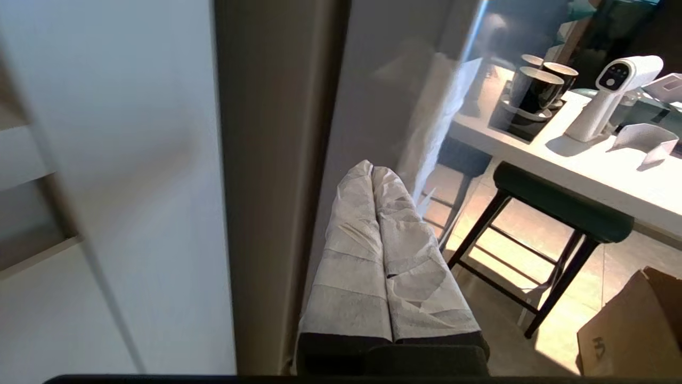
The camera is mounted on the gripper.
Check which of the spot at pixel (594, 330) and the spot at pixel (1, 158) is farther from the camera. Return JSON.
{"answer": "spot at pixel (594, 330)"}

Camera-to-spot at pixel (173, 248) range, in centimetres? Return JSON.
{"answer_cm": 20}

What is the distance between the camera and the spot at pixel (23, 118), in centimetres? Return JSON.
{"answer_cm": 12}

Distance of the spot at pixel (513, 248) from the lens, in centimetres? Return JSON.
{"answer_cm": 179}

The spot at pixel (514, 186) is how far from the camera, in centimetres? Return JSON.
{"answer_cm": 110}

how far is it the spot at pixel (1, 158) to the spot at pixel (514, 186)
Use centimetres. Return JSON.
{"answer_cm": 119}

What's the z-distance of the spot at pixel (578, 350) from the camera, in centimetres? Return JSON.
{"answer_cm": 139}

